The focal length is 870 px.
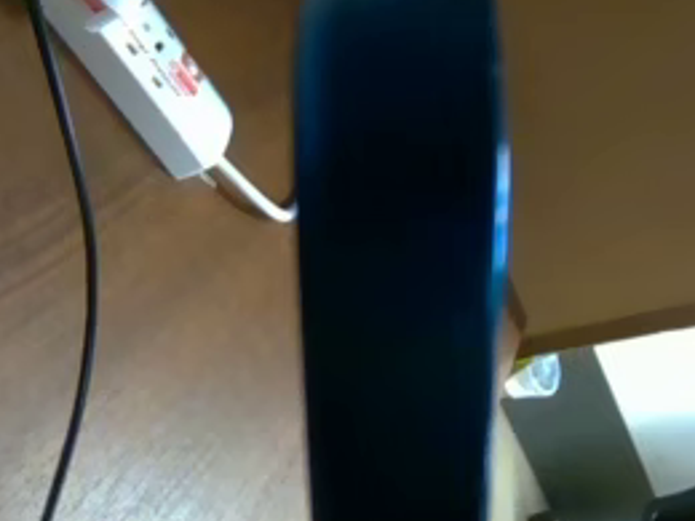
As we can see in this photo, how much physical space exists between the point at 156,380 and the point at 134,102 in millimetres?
160

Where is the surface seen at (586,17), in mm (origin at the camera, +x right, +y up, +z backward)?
(226, 228, -817)

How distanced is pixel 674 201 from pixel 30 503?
66.9 cm

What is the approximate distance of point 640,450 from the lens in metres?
2.859

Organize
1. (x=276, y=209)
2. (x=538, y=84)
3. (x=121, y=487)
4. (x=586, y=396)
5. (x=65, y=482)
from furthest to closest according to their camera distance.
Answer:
(x=586, y=396), (x=538, y=84), (x=276, y=209), (x=121, y=487), (x=65, y=482)

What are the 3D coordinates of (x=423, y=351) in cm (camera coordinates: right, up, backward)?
(0.5, -0.6, -5.6)

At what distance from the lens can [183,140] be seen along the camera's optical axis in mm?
523

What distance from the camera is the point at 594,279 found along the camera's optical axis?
91.3 cm

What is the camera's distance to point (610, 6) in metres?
0.804

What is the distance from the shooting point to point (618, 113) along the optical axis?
2.744 ft

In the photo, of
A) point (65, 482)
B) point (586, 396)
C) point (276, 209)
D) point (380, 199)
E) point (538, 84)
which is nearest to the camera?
point (380, 199)

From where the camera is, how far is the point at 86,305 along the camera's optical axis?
1.501ft

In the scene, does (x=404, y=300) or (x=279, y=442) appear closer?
(x=404, y=300)

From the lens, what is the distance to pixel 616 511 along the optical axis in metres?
2.924

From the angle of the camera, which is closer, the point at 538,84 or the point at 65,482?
the point at 65,482

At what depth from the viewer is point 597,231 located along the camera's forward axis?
2.926ft

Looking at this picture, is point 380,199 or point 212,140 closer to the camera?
point 380,199

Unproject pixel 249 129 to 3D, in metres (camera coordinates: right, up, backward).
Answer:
(-0.068, 0.092, -0.629)

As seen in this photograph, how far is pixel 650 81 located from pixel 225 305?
487 mm

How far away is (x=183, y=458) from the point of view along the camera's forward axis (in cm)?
48.4

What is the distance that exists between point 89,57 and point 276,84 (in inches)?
7.95

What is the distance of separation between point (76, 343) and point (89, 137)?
0.393 ft

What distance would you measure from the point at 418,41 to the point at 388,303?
1.6 cm
